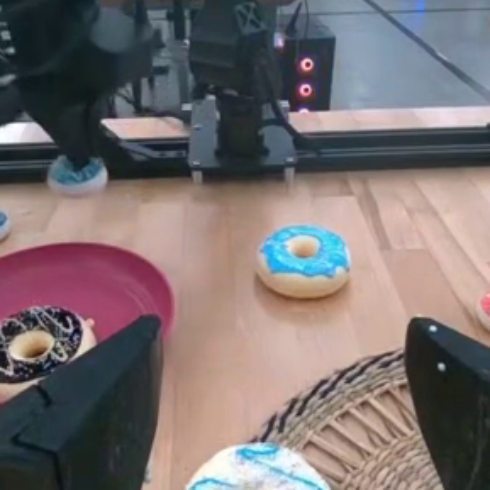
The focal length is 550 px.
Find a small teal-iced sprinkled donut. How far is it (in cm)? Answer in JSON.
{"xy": [304, 256], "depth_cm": 48.8}
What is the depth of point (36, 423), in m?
0.067
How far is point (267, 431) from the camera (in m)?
0.357
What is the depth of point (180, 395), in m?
0.390
